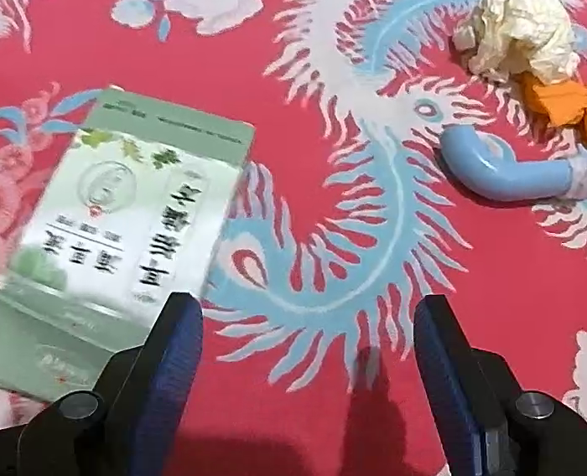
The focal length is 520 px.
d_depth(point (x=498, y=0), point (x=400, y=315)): 4 cm
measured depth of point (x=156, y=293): 14 cm
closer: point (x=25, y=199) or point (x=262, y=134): point (x=25, y=199)
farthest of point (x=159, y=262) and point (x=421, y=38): point (x=421, y=38)
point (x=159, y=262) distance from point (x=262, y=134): 8 cm
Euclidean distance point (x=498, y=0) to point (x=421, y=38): 5 cm
